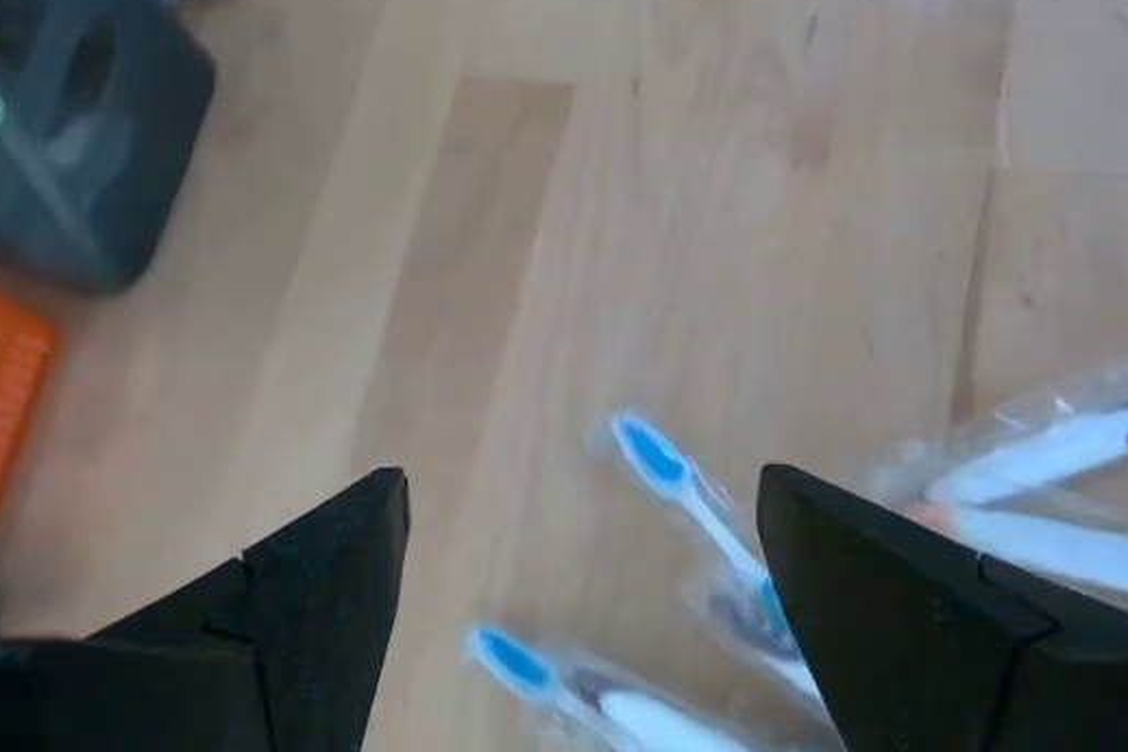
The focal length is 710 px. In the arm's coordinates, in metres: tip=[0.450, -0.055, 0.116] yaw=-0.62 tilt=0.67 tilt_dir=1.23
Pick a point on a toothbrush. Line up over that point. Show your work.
Toothbrush: at (1120, 563)
Spot straight below the gripper: (629, 534)
Error right in the picture ≈ 0.122 m
Error up in the picture ≈ -0.010 m
Picture right, in the arm's axes = (cos(yaw), sin(yaw)) = (cos(-0.62), sin(-0.62)) = (0.814, -0.581)
Picture up, in the arm's axes = (-sin(yaw), cos(yaw)) = (0.581, 0.814)
Move = error right · picture right + error up · picture up = 0.122 · (0.814, -0.581) + (-0.010) · (0.581, 0.814) = (0.093, -0.079) m
New position = tip + move = (0.450, -0.055) + (0.093, -0.079) = (0.543, -0.134) m
Distance to move = √(0.093² + (-0.079)²) = 0.122 m
Already lined up (within 0.02 m)? 0.122 ≥ 0.02, so no
